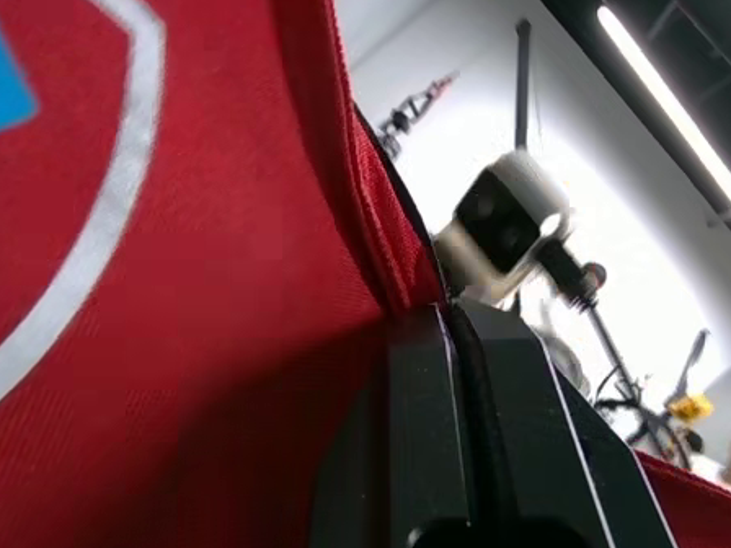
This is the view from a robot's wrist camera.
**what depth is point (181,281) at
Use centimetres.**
Looks like 9.5 centimetres.

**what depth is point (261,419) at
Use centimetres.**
Looks like 9.6 centimetres.

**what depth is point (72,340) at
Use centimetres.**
Looks like 8.7 centimetres.

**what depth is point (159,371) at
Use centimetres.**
Looks like 9.2 centimetres.

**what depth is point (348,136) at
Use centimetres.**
Looks like 10.3 centimetres.

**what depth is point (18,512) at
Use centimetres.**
Looks like 8.3 centimetres.

